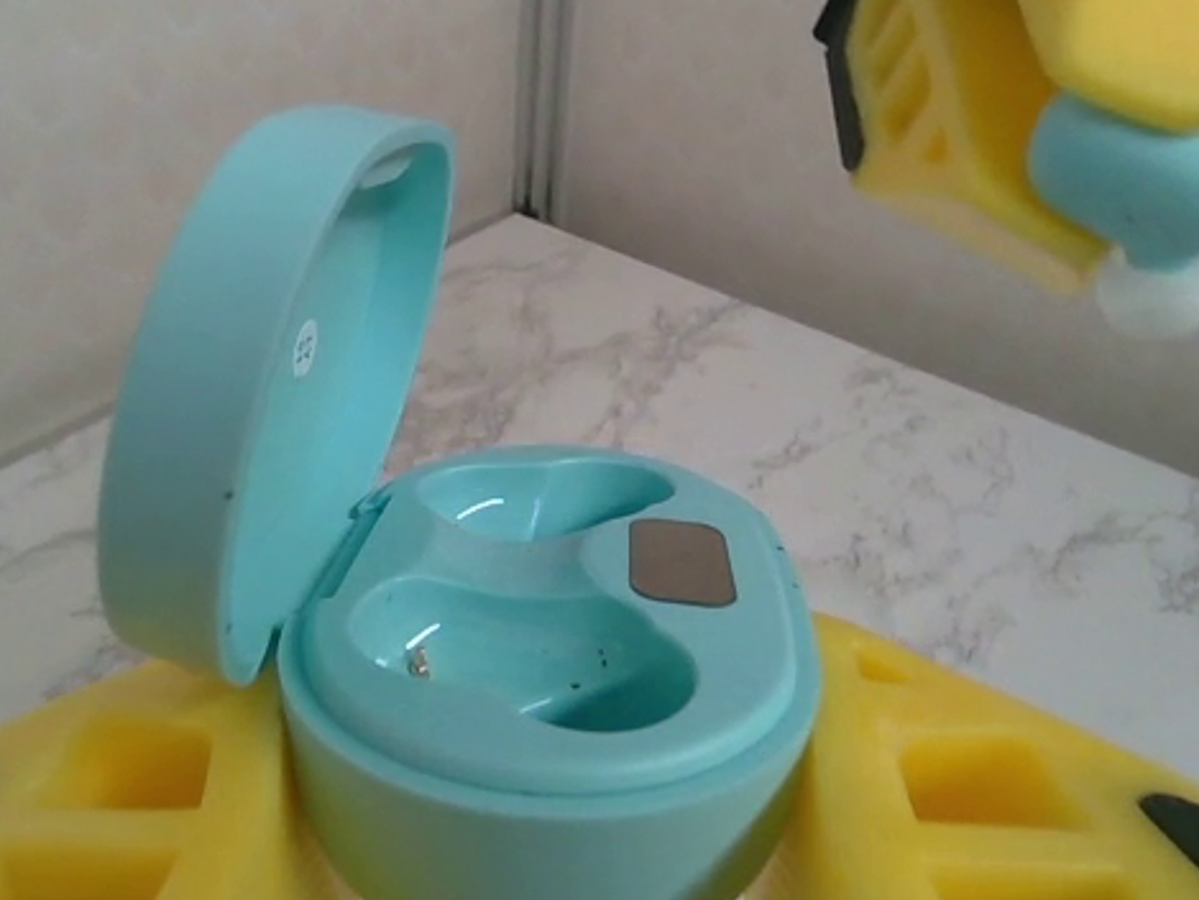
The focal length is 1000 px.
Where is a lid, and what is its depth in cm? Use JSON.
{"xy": [272, 366], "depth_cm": 5.5}
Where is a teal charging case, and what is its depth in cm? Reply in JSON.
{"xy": [538, 655], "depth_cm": 7.5}
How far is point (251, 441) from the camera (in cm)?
5.5
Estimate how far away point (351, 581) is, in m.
0.078
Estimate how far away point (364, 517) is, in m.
0.091
